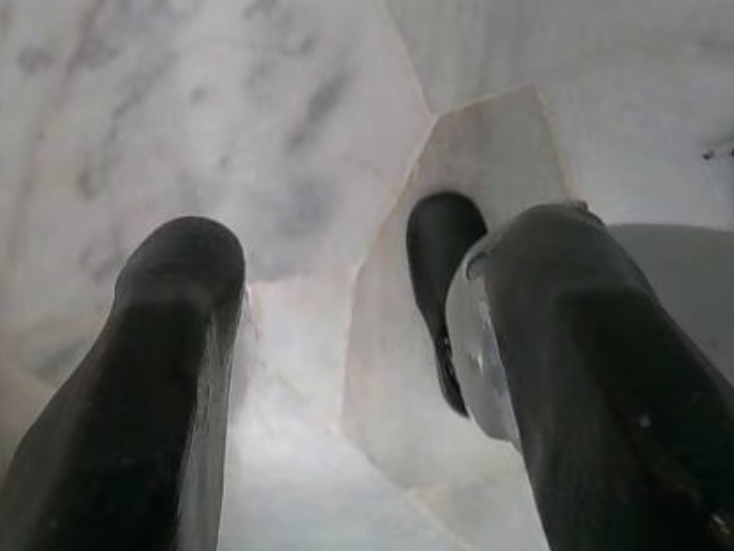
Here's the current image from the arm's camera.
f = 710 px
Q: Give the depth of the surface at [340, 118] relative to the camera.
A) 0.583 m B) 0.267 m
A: A) 0.583 m
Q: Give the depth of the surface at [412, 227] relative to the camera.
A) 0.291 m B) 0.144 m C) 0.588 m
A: C) 0.588 m
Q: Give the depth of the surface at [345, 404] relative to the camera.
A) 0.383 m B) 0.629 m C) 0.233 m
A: B) 0.629 m
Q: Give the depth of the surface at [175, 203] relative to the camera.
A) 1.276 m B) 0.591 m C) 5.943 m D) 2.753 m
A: B) 0.591 m
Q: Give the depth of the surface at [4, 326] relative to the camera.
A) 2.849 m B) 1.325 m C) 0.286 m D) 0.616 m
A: D) 0.616 m
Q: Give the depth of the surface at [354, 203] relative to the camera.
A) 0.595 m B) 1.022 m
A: A) 0.595 m
